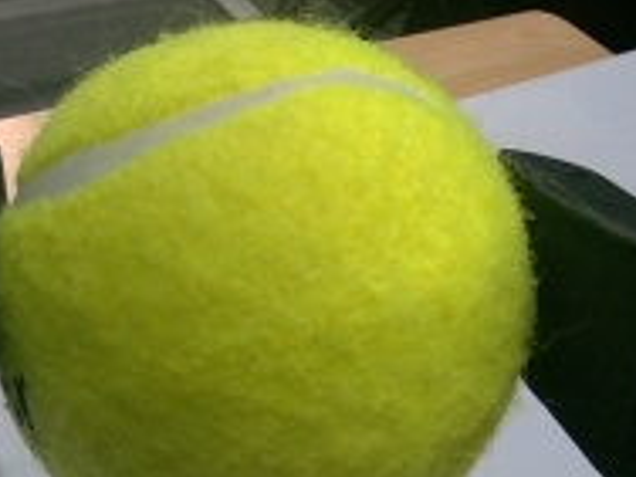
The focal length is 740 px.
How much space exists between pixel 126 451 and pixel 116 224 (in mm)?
25

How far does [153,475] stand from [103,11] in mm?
1867

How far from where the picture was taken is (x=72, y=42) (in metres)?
1.648

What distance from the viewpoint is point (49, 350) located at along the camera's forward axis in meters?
0.081

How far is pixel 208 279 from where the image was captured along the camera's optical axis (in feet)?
0.243

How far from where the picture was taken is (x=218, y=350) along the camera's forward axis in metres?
0.074

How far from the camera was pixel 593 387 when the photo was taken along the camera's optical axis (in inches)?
3.72

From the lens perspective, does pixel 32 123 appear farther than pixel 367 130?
Yes

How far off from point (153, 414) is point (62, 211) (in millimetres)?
25

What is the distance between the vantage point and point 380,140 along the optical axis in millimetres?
82

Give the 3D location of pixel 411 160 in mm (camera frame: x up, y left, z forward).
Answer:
(8, -10, 83)

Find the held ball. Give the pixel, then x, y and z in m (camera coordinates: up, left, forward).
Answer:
[258,289], at (-0.005, 0.006, 0.074)

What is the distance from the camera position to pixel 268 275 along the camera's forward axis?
0.244ft

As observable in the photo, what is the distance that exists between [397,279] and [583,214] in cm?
3.2

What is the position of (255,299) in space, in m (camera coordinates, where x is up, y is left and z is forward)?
(-0.006, 0.007, 0.074)

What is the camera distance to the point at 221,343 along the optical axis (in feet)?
0.243

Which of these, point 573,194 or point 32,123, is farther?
point 32,123

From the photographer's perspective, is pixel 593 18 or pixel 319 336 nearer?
pixel 319 336
